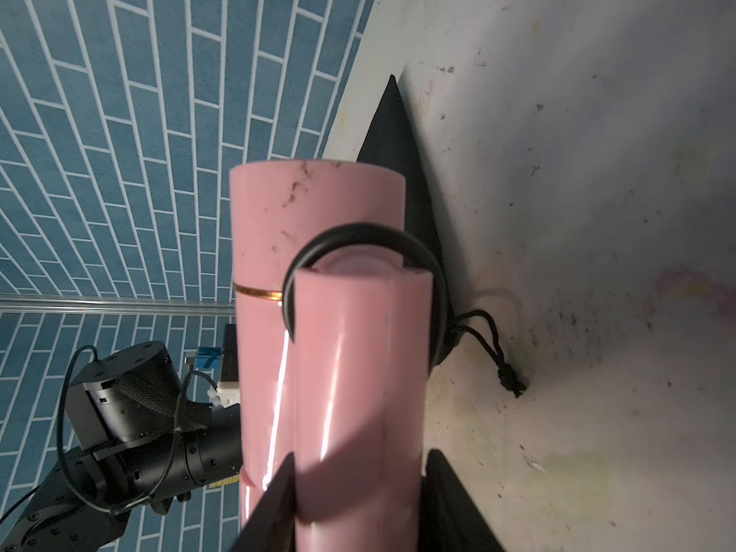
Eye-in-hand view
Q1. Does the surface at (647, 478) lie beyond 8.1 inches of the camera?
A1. No

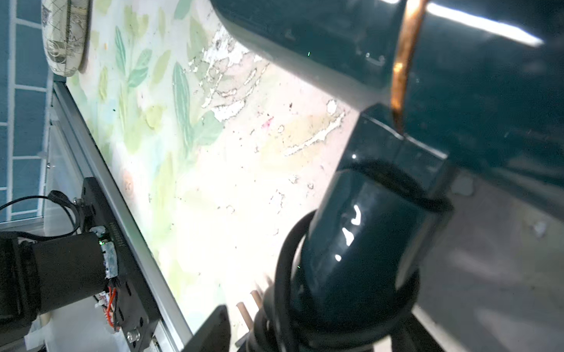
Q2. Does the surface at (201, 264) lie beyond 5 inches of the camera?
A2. Yes

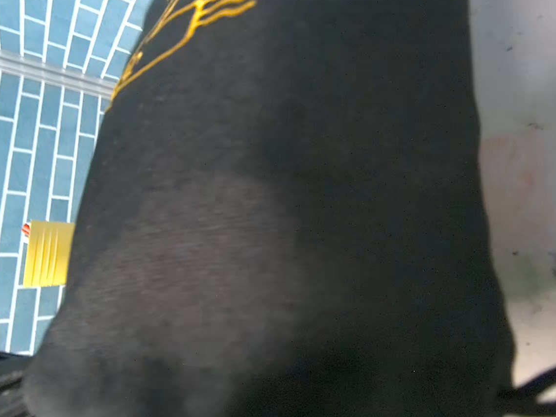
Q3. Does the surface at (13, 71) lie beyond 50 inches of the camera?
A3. No

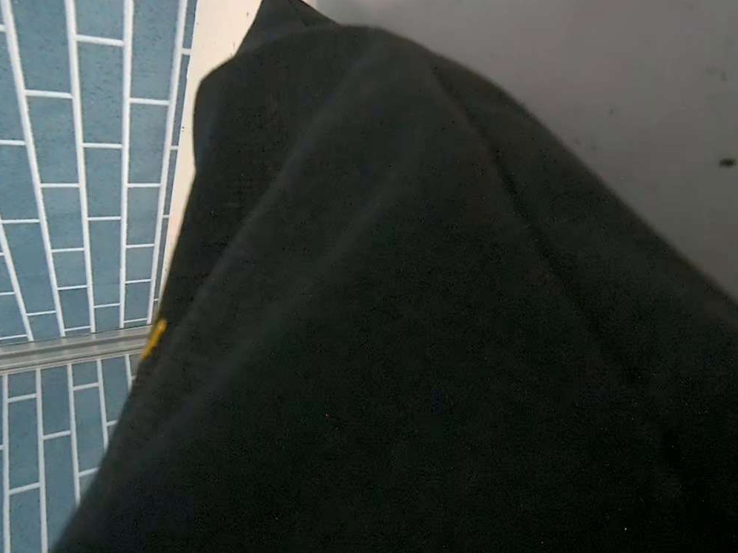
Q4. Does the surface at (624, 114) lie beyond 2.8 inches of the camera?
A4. Yes

